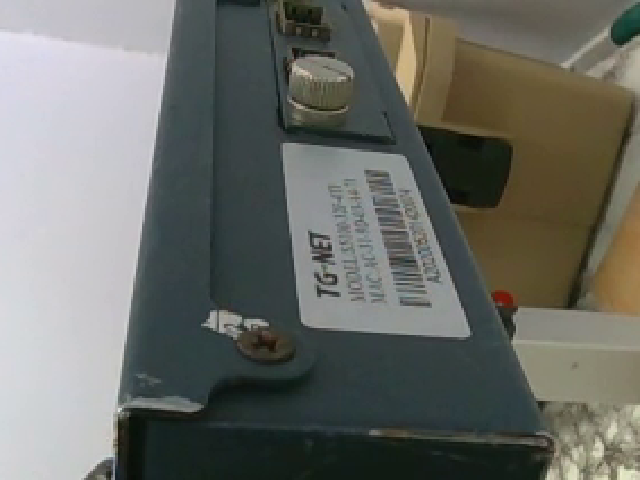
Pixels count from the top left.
Does pixel x=213, y=152 lie farther from the camera than pixel x=78, y=320? True or false?

False

Give the depth of pixel x=577, y=107 relative to the camera.

26.2 in from the camera.

How far apart, point to point, are pixel x=320, y=136 and pixel x=145, y=5?

31.1 in or so.

